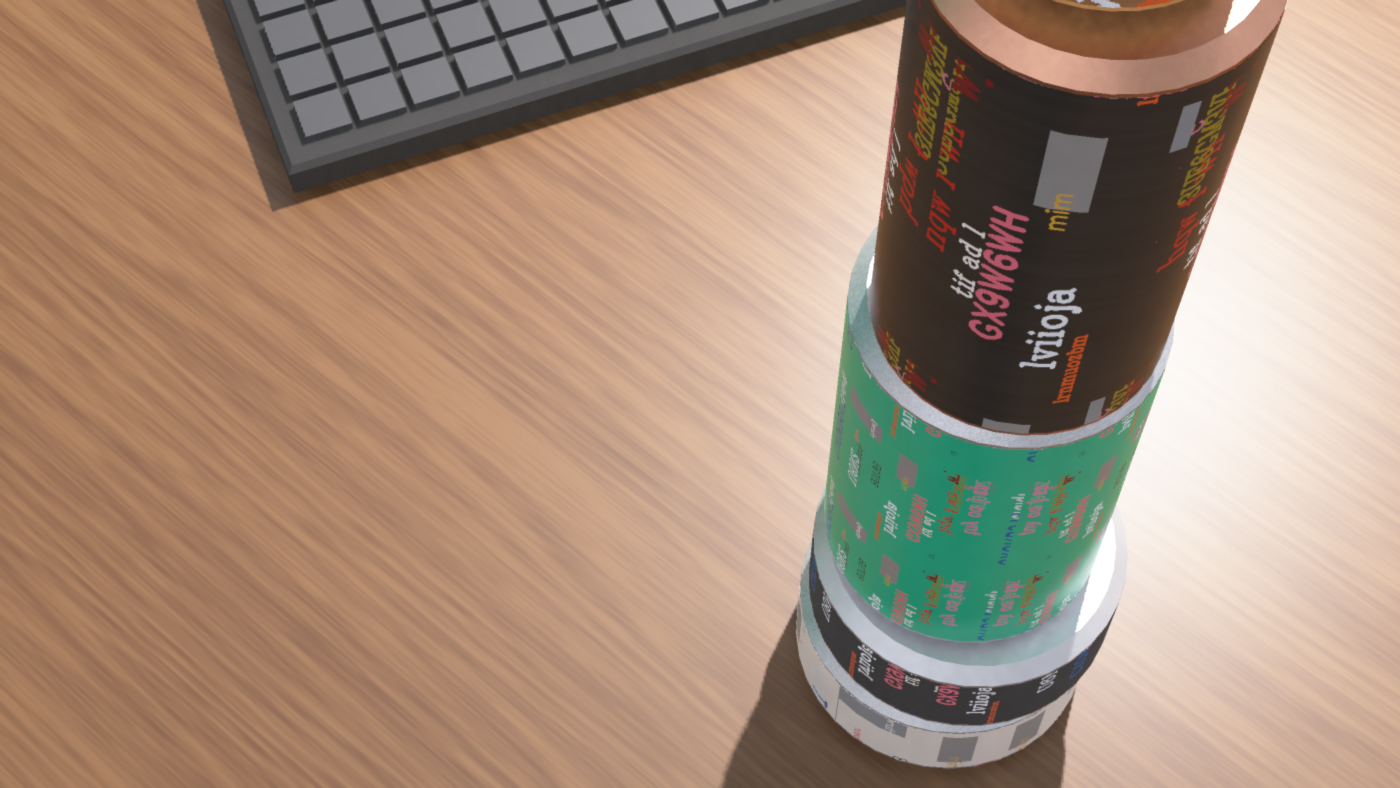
[INFO] nearer item, pixel (1080,166) vs pixel (476,57): pixel (1080,166)
[INFO] pixel (393,43) depth estimate (inches): 28
[INFO] pixel (899,438) depth value (inches): 19
